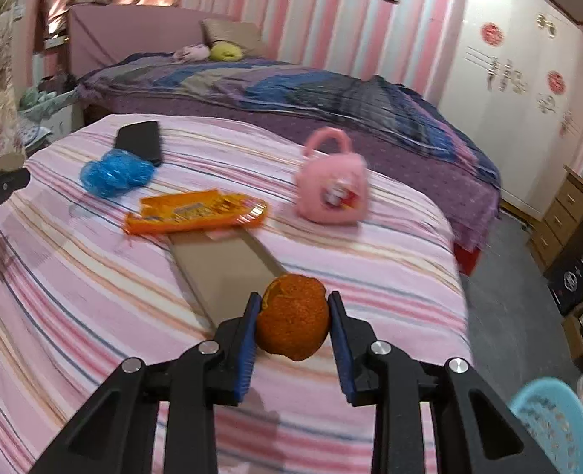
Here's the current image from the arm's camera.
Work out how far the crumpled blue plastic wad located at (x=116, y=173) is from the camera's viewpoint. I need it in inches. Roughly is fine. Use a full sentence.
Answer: The crumpled blue plastic wad located at (x=116, y=173) is at a depth of 9in.
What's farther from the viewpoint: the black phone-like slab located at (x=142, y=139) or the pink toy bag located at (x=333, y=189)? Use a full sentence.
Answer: Looking at the black phone-like slab located at (x=142, y=139) and the pink toy bag located at (x=333, y=189), the one further back is the black phone-like slab.
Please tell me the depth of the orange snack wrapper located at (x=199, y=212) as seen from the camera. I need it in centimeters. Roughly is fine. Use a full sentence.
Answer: Measured from the camera, the orange snack wrapper located at (x=199, y=212) is 24cm away.
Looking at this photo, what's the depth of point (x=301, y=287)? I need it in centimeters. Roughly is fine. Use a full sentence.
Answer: The z-distance from the camera to point (x=301, y=287) is 11cm.
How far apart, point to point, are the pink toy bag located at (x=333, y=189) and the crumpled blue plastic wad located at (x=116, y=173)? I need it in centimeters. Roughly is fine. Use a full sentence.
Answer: The distance of the pink toy bag located at (x=333, y=189) from the crumpled blue plastic wad located at (x=116, y=173) is about 23cm.
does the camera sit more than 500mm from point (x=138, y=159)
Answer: No
